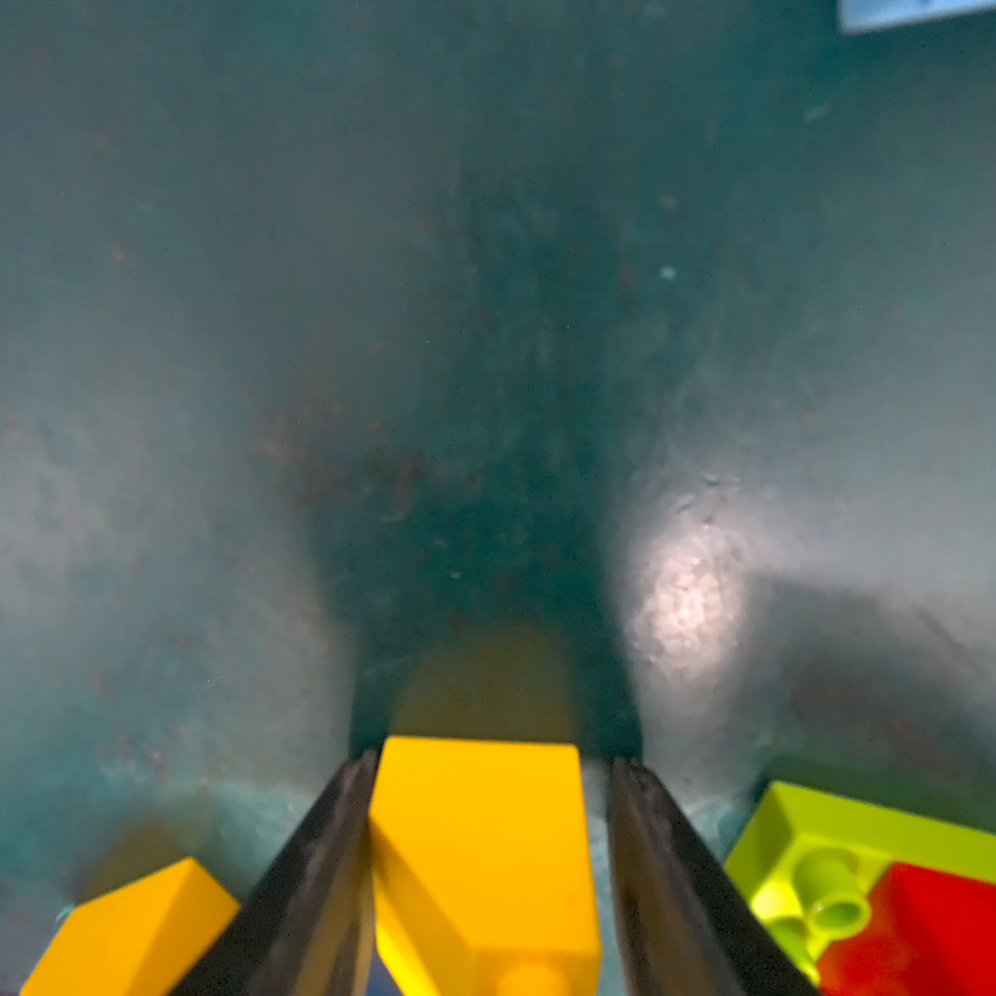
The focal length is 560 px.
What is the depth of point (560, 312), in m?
0.066
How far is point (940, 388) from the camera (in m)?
0.067
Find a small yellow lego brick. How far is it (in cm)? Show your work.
Pixel: (476, 811)
Edge pixels: (373, 866), (590, 866)
Size in pixels = 590 - 373 = 217 px
Physical size: about 3.1 cm
Distance from the camera = focal length * physical size / size in pixels = 560 * 3.1 / 217 = 8.0 cm
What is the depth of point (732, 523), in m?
0.075
